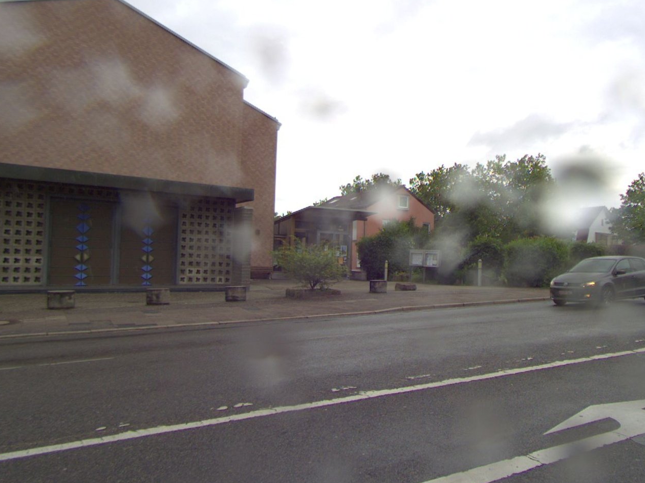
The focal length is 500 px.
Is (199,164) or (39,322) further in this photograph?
(199,164)

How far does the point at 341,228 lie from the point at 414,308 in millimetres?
16326

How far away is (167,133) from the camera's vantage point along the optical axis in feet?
77.0

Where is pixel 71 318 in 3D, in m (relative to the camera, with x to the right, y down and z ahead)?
(-5.26, 1.56, 10.93)

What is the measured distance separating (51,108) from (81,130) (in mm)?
1292

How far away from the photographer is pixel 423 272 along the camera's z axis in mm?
26813

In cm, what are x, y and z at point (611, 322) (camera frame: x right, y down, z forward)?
(574, 154, 970)

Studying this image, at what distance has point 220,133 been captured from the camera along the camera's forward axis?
24.7 m

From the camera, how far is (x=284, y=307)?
1287cm

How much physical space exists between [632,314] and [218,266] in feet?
49.3

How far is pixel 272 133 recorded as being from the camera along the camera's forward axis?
1135 inches

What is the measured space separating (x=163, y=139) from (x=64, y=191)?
244 inches

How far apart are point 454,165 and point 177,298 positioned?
2712 inches

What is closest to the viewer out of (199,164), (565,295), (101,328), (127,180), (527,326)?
(527,326)

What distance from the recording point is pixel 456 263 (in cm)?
2549

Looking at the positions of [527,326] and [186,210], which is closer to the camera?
[527,326]

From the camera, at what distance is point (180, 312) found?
11927mm

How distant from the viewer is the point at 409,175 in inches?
3110

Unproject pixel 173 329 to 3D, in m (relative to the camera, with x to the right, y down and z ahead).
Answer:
(-2.84, 1.62, 9.78)

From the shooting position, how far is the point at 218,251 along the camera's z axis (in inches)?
824

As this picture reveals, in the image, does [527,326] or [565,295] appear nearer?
[527,326]

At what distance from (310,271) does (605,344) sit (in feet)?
31.2

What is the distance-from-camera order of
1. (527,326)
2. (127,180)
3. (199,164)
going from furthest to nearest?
(199,164), (127,180), (527,326)
